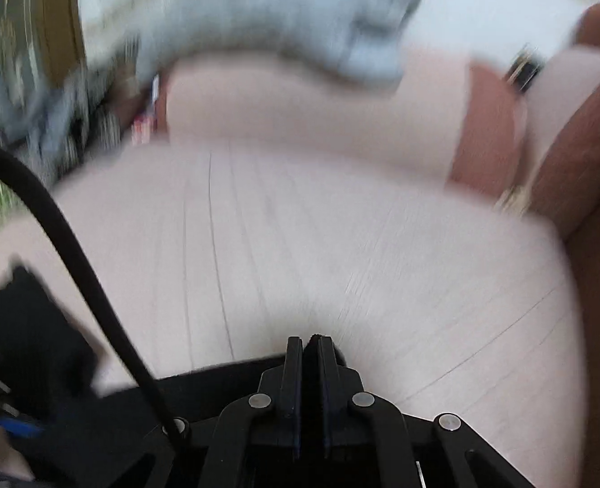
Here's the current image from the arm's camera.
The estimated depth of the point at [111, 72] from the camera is 0.50 m.
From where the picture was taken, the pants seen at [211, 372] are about 0.16 m away.
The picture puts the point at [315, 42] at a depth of 0.35 m.
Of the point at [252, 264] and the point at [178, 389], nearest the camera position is the point at [178, 389].
